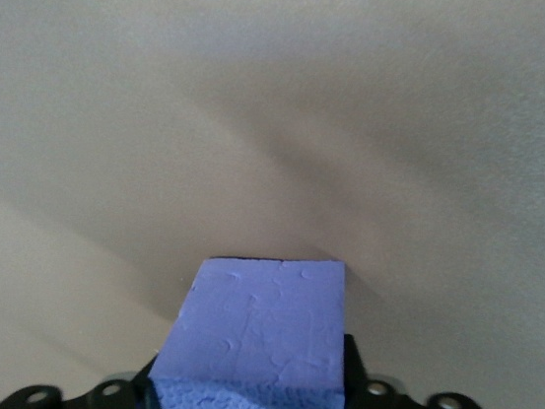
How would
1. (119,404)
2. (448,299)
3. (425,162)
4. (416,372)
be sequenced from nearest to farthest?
1. (119,404)
2. (425,162)
3. (448,299)
4. (416,372)

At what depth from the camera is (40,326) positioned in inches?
8.73

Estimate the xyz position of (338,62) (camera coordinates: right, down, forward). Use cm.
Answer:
(2.1, -4.6, 12.4)

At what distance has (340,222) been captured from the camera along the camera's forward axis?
0.149 metres

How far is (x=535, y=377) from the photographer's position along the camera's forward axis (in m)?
0.160

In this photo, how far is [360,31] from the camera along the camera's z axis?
0.119 m

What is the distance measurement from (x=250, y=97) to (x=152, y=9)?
4.3 cm

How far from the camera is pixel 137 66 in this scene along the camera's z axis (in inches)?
5.52

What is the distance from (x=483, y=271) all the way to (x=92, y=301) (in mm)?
188

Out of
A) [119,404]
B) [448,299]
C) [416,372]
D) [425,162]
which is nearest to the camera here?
[119,404]

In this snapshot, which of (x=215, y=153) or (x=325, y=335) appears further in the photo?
(x=215, y=153)

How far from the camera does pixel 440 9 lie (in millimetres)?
111

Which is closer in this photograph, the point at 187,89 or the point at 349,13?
the point at 349,13

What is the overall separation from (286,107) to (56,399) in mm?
113

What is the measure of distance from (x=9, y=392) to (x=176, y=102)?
9.88 inches

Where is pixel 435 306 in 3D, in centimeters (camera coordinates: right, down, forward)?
(6.8, 4.3, 15.6)

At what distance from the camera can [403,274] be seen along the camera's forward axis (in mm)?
153

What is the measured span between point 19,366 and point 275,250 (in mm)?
202

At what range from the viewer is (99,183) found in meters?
0.167

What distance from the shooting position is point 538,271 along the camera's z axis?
0.139 metres

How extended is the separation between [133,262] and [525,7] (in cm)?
17.8

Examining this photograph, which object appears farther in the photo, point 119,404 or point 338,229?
point 338,229

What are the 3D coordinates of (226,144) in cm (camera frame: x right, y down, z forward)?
(-1.7, -2.3, 14.6)
